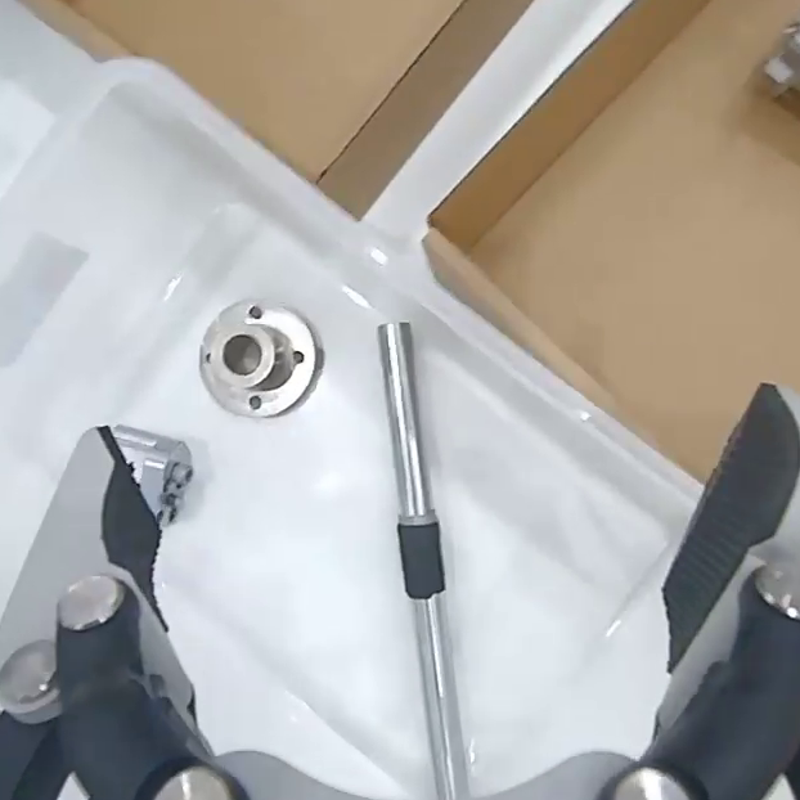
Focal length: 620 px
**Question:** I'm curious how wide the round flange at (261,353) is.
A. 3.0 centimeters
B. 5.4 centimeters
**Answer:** B

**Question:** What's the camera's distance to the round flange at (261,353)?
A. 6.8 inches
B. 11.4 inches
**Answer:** B

